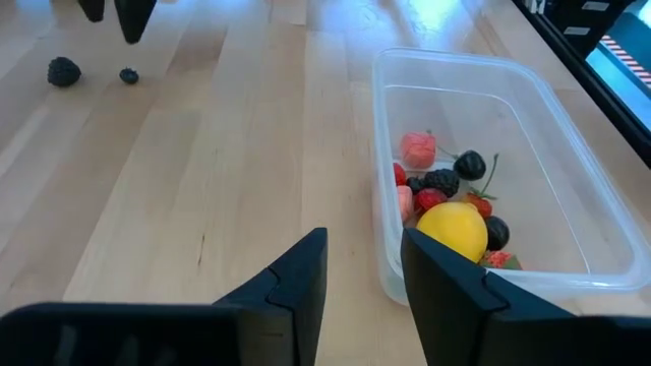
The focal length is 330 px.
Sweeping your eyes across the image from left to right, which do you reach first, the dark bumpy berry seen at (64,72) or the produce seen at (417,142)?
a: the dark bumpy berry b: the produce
a
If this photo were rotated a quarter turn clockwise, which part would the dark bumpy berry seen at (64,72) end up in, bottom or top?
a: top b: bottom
a
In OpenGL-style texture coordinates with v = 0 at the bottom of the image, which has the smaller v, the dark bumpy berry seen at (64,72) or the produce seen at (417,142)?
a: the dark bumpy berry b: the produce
b
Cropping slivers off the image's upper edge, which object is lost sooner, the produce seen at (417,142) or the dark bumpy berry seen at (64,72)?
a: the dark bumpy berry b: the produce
a
